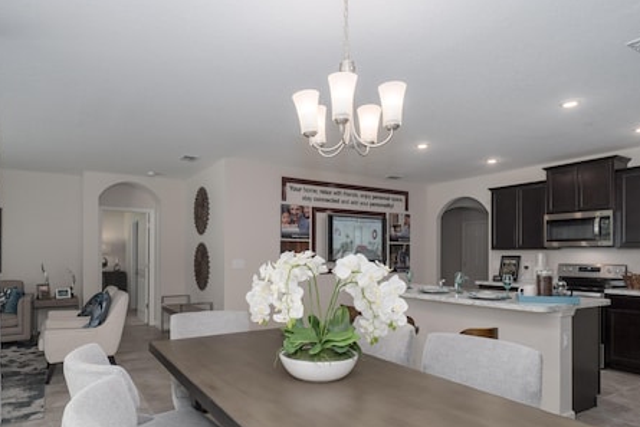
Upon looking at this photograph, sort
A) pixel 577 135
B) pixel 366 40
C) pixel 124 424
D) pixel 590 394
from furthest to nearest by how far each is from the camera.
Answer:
pixel 577 135, pixel 590 394, pixel 366 40, pixel 124 424

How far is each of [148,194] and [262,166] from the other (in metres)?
2.80

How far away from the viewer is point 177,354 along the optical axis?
1922 mm

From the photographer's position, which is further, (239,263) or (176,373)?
(239,263)

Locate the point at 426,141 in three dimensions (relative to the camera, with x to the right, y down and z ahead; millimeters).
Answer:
(1135, -762, 4743)

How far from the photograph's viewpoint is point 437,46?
2613 mm

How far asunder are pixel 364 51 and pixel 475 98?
1.28 meters

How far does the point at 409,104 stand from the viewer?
11.8 ft

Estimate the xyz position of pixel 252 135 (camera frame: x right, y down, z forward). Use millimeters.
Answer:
(-708, -787, 4392)

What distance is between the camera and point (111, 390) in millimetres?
1148

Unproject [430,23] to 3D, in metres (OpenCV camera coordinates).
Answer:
(0.57, -0.99, 2.36)

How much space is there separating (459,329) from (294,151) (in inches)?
105

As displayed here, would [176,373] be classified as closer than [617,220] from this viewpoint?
Yes

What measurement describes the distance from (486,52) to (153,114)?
2670 millimetres

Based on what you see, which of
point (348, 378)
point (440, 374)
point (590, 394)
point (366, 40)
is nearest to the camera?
point (348, 378)

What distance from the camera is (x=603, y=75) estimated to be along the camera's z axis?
10.1 ft

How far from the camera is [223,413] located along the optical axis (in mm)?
1252

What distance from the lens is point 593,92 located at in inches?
134

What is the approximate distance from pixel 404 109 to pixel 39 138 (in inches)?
149

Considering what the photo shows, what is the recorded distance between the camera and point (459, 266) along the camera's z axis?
339 inches

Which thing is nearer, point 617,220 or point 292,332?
point 292,332

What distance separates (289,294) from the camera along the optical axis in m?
1.53

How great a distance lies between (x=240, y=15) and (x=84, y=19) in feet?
2.74
